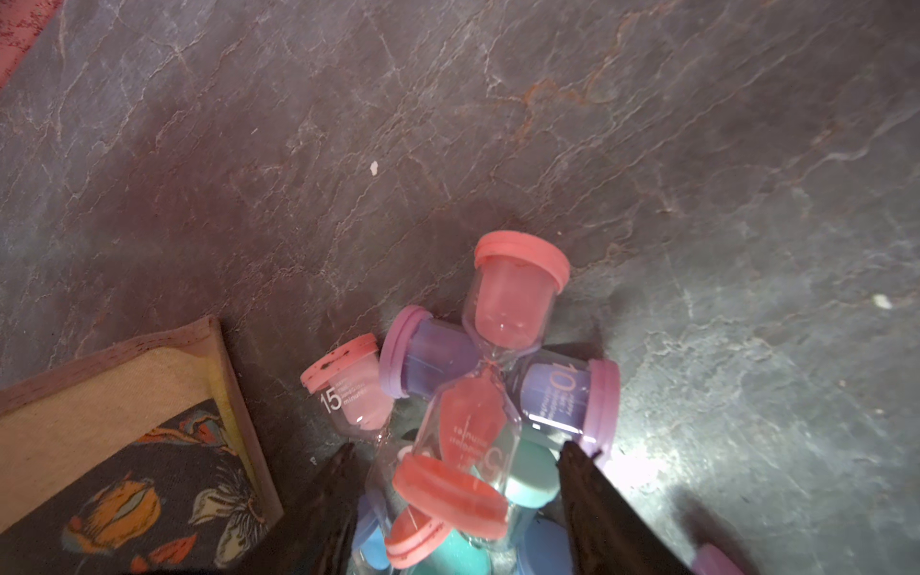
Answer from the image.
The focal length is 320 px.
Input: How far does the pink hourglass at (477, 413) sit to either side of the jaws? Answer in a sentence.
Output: The off-center distance of the pink hourglass at (477, 413) from the gripper centerline is 8 millimeters to the right.
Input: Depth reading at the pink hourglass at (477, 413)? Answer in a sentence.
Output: The pink hourglass at (477, 413) is at a depth of 119 millimeters.
